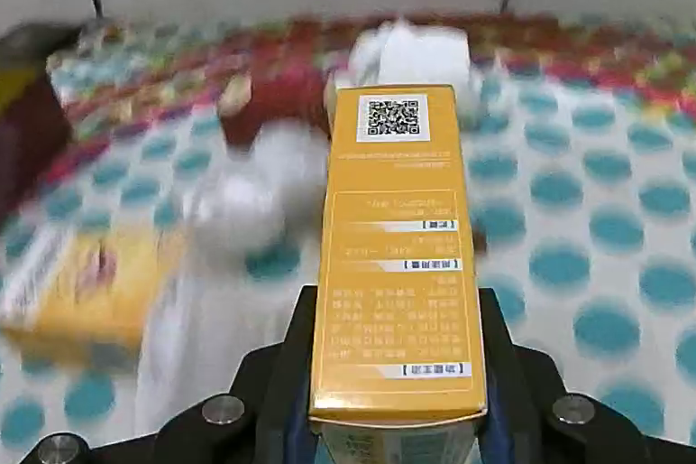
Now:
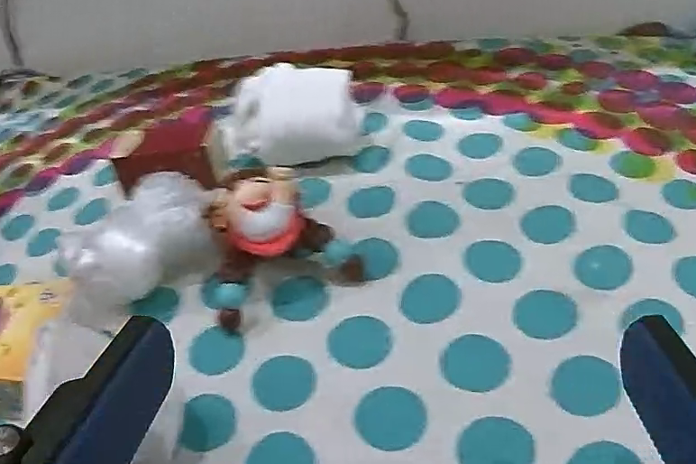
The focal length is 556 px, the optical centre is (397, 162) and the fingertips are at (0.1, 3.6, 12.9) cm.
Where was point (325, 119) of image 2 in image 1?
[448, 83]
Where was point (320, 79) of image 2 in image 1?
[440, 43]
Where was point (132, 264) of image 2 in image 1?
[253, 217]
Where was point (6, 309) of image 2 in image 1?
[111, 261]
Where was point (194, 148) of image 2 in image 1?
[304, 104]
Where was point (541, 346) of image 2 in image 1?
[666, 317]
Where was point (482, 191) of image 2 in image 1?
[599, 165]
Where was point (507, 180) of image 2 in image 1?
[621, 155]
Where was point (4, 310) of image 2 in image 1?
[109, 263]
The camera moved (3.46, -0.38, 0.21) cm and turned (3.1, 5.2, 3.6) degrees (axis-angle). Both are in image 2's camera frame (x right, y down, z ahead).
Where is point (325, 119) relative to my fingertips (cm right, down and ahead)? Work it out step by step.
In image 1: (448, 83)
Lens distortion: small
With the camera's turn undone = (448, 83) rotated by (-3.1, -5.2, -3.6) degrees = (393, 112)
Shift in x = 393 - 325 = 68 px
Pixels from centre = 393 - 397 = -4 px
Depth = (focal length * move right - pixels from centre * move ahead) / shift = (556 * 3.46 - (-4) * 0.21) / 68 = (1923.76 - (-0.84)) / 68 = 1924.6 / 68 = 28.3 cm
Right of the camera = (x - centre x) * depth / focal length = (325 - 397) * 28.3 / 556 = -3.7 cm
Down from the camera = (y - centre y) * depth / focal length = (119 - 162) * 28.3 / 556 = -2.2 cm
From the fingertips = (right, down, depth) - fingertips = (-3.7, -2.2, 28.3) - (0.1, 3.6, 12.9) = (-3.8, -5.8, 15.4) cm
Between the fingers? no
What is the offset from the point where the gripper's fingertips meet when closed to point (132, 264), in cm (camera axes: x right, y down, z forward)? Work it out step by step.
In image 1: (253, 217)
Lens distortion: too large to triangulate
Depth by eye: about 20.7 cm
Right of the camera: about -10.9 cm
Down from the camera: about 4.2 cm
From the fingertips = (right, down, depth) - fingertips = (-10.9, 4.2, 20.7) - (0.1, 3.6, 12.9) = (-11.0, 0.6, 7.8) cm
Between the fingers? no
